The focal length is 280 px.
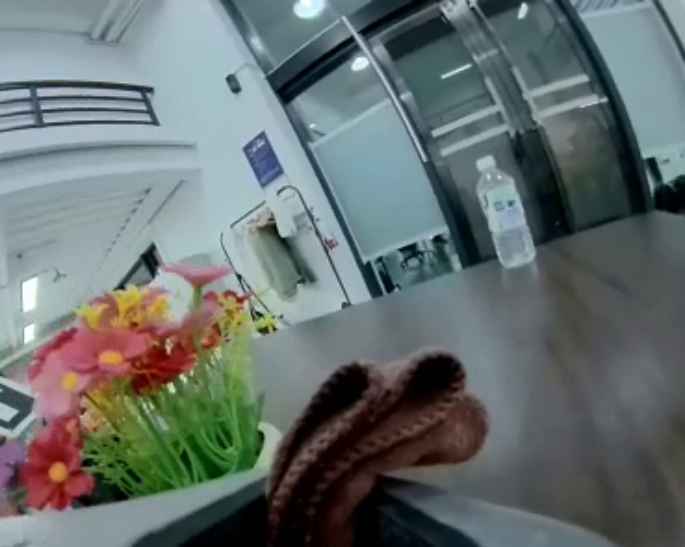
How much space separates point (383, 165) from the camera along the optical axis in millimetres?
2498

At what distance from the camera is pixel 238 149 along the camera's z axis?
257.6 cm

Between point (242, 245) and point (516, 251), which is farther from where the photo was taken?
point (242, 245)

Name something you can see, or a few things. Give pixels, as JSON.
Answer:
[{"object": "flowers", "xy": [151, 384]}, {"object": "clear water bottle", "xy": [509, 216]}, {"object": "brown knitted cloth", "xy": [355, 447]}]

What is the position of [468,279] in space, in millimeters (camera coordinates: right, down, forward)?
(244, 5, 533)

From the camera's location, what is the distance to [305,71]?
2.44 metres

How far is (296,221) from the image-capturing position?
2494 mm

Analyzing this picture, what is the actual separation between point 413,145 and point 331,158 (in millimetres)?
754

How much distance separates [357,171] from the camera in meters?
2.60

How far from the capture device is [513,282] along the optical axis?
1.373 feet

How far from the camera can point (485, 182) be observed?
0.48m

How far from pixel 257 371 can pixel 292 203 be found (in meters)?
2.08

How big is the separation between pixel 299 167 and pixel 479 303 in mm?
2336

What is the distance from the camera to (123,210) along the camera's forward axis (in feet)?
10.04

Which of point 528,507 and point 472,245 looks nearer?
point 528,507

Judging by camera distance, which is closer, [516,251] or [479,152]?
[516,251]

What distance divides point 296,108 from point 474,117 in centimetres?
161.3

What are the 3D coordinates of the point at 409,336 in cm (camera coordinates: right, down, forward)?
(9.8, 8.9, 39.6)
